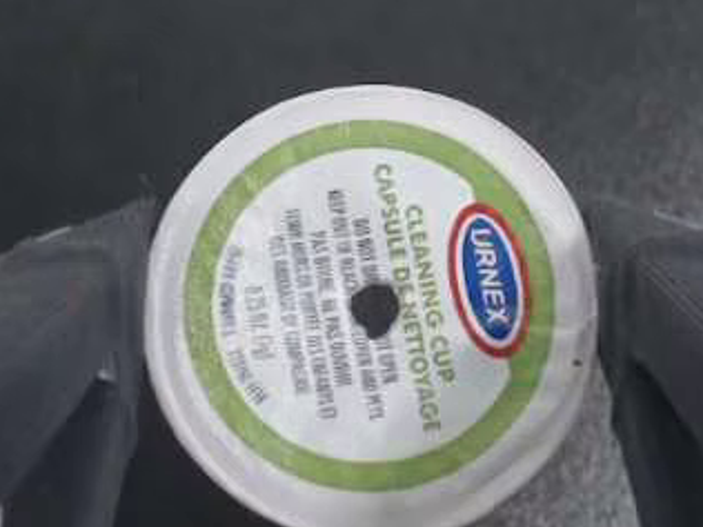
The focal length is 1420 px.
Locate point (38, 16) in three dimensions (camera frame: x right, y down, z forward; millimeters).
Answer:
(-58, -46, 264)

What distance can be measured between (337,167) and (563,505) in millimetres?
128

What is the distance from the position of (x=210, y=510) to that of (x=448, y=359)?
12.4cm

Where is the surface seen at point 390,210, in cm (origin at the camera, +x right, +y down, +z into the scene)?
(0.4, -0.5, 12.8)

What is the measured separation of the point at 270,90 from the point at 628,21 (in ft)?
0.226

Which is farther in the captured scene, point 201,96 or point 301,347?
point 201,96

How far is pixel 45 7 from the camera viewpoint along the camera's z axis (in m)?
0.264

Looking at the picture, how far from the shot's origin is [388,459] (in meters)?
0.124

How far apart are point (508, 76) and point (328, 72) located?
3.3 cm

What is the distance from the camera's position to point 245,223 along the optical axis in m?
0.129

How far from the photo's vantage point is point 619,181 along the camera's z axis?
257mm

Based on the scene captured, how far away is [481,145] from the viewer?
0.129 metres

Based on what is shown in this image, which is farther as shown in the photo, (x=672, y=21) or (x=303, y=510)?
(x=672, y=21)

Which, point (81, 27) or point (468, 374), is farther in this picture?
point (81, 27)

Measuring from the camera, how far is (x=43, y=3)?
264 millimetres

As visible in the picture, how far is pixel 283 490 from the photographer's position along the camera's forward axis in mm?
124

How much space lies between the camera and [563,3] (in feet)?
0.872
